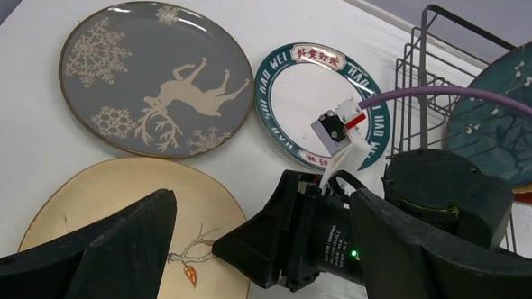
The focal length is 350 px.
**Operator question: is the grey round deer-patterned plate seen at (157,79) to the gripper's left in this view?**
yep

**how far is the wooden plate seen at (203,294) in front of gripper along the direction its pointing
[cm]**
about 3.0 cm

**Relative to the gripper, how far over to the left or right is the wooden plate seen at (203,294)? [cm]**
left by 6.5 cm

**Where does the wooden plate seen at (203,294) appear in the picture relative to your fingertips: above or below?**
below

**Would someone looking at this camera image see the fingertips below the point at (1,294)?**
nope

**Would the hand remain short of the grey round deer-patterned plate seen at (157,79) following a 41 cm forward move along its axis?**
nope

